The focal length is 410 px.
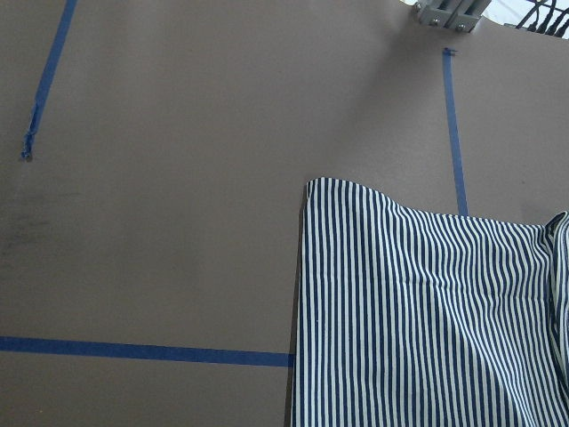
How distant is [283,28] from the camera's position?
44.3cm

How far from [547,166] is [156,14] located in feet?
1.439

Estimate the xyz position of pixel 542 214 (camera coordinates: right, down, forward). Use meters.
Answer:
(0.261, -0.001, 0.419)

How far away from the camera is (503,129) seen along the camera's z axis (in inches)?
17.58

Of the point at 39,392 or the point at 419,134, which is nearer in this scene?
the point at 39,392

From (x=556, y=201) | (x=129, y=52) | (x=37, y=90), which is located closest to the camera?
(x=37, y=90)

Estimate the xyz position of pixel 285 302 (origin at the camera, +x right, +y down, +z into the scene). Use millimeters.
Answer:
(1, 72, 341)

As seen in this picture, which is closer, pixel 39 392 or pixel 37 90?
pixel 39 392

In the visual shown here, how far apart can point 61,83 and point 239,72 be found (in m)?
0.164

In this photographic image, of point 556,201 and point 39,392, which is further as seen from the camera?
point 556,201

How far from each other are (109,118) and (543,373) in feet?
1.453

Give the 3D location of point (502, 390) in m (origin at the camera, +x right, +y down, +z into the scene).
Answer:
(0.178, 0.142, 0.336)

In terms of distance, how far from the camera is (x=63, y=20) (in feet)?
1.308

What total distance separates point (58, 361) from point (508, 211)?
1.374 ft

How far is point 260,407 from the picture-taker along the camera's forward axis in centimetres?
31.0

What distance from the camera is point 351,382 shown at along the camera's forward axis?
0.327 metres

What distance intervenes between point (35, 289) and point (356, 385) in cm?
25.8

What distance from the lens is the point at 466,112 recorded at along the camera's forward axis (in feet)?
1.462

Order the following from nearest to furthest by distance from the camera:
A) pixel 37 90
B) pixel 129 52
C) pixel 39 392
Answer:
pixel 39 392 → pixel 37 90 → pixel 129 52

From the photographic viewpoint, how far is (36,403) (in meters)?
0.286

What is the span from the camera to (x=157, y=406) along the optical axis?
299 millimetres

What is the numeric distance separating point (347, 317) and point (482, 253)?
0.480 ft

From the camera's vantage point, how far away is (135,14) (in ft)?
1.363
